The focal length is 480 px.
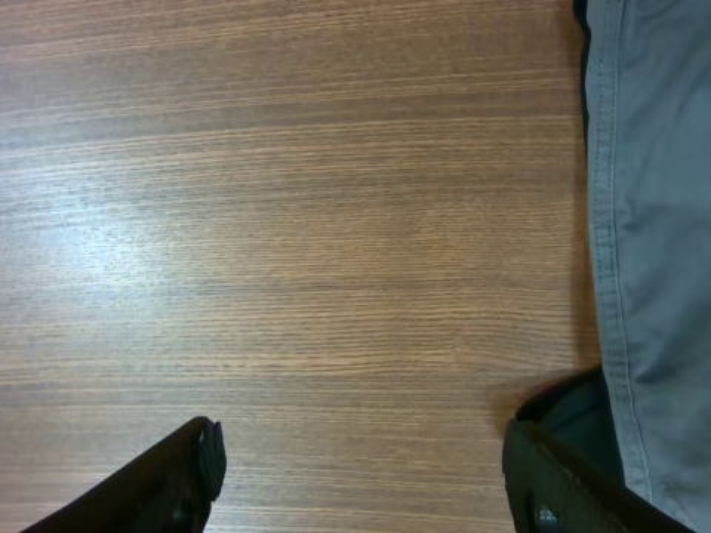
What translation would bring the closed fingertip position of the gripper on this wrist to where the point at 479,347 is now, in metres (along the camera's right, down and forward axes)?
(0.072, 0.013, 0.190)

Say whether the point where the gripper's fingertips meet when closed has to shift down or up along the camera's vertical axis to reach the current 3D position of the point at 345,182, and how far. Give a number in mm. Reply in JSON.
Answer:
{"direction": "up", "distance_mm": 85}

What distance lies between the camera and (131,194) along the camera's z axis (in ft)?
0.995

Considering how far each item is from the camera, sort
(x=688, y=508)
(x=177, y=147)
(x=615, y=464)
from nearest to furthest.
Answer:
(x=688, y=508) → (x=615, y=464) → (x=177, y=147)

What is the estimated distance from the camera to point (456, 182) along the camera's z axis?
11.17 inches

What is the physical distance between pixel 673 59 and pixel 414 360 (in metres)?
0.221

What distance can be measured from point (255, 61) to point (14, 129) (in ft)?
0.538

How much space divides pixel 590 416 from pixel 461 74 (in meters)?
0.212

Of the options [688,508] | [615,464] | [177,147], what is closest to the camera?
[688,508]

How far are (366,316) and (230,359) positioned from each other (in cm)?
8.9

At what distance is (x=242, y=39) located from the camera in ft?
0.962

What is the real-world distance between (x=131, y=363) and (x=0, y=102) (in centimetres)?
18.8

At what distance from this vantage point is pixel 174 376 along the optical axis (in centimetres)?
30.4

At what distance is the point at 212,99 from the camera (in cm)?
29.6

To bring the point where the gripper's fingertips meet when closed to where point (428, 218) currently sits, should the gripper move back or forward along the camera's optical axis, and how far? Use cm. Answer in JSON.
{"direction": "forward", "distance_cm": 19.1}

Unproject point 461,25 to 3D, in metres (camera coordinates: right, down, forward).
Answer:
(0.063, -0.142, 0.280)

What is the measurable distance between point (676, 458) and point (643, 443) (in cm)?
1.6

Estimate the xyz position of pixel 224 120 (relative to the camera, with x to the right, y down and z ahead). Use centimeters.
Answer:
(-8.0, -9.0, 29.6)

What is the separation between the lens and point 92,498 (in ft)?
0.201

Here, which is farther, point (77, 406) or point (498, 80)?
point (77, 406)

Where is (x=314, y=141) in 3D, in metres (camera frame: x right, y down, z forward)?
(-0.024, -0.076, 0.291)

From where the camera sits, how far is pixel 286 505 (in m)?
0.299

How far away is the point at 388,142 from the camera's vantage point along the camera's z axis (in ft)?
0.941

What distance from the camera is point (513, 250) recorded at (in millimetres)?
282

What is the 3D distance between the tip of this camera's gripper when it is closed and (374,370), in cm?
19.9

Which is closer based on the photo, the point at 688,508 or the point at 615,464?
the point at 688,508
